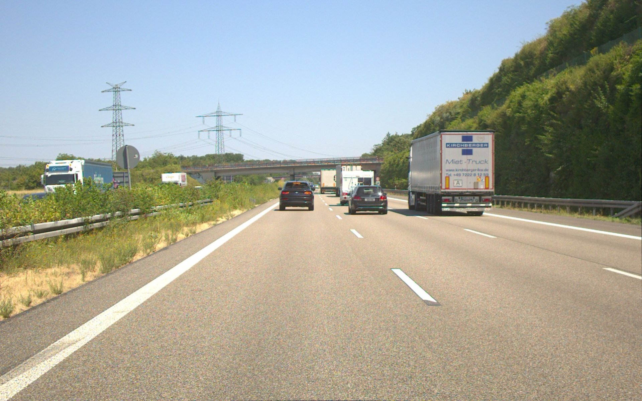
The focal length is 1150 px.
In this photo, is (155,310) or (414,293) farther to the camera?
(414,293)

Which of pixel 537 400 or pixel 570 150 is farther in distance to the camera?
pixel 570 150

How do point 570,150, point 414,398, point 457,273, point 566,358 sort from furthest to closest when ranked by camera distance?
point 570,150 → point 457,273 → point 566,358 → point 414,398

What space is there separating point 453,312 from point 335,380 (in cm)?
497

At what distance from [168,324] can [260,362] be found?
114 inches

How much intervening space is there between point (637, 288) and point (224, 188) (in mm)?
47817

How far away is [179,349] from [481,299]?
5.79m

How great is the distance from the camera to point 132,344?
1090 cm

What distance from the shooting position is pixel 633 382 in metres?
8.86

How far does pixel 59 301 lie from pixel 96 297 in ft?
1.89

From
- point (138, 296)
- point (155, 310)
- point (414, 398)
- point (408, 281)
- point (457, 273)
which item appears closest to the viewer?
point (414, 398)

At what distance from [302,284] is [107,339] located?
249 inches

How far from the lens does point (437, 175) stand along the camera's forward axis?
2311 inches

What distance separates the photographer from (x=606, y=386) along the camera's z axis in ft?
28.4

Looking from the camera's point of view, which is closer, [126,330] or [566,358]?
[566,358]

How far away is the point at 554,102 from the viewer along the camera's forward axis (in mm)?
76265

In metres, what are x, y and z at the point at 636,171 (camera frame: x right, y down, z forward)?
(15.19, -1.17, 54.78)

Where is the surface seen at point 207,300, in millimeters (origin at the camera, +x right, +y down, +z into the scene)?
(-1447, 1349, 14907)

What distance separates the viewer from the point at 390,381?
349 inches

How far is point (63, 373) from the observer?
9159 millimetres

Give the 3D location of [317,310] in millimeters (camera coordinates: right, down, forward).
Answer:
(-11, 1366, 13768)

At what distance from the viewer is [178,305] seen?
47.1ft

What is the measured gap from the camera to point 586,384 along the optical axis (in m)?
8.79
